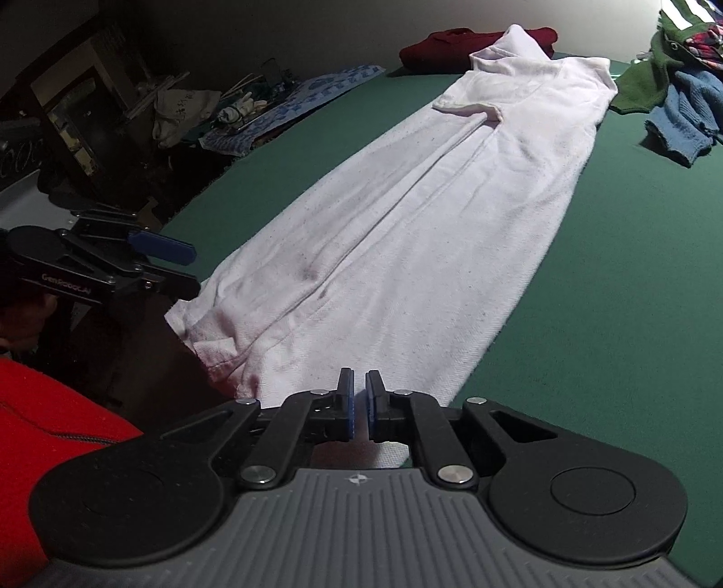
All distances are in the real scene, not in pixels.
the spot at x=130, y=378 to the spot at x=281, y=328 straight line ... 150.6 cm
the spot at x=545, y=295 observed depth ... 18.1 cm
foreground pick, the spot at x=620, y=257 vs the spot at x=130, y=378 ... the spot at x=620, y=257
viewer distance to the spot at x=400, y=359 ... 18.2 cm
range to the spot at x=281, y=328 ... 21.1 cm
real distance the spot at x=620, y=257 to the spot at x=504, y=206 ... 9.8 cm
